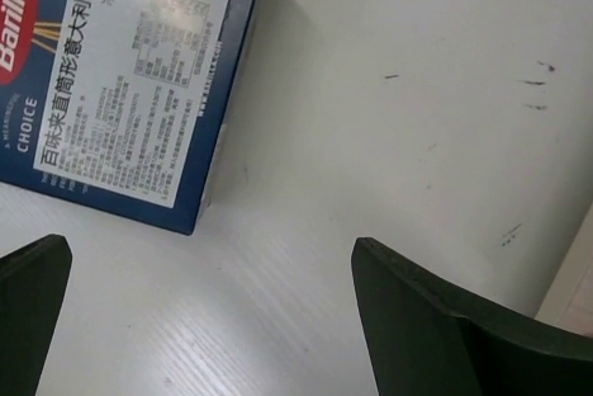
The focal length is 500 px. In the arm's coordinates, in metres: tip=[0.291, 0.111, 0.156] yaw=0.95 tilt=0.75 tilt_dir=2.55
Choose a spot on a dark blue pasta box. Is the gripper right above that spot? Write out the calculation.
Dark blue pasta box: pixel (43, 37)
Where the gripper would land: (225, 184)
Gap right in the picture ≈ -0.075 m
Gap up in the picture ≈ 0.072 m
Picture right, in the arm's axes = (cos(yaw), sin(yaw)) = (cos(0.95), sin(0.95)) = (0.582, 0.813)
Picture up, in the arm's axes = (-sin(yaw), cos(yaw)) = (-0.813, 0.582)
Move = gap right · picture right + gap up · picture up = -0.075 · (0.582, 0.813) + 0.072 · (-0.813, 0.582) = (-0.102, -0.019) m
Goal = tip + move = (0.291, 0.111) + (-0.102, -0.019) = (0.189, 0.092) m
Length of the move = √((-0.102)² + (-0.019)²) = 0.104 m
Lined up (within 0.02 m)? 0.104 ≥ 0.02, so no
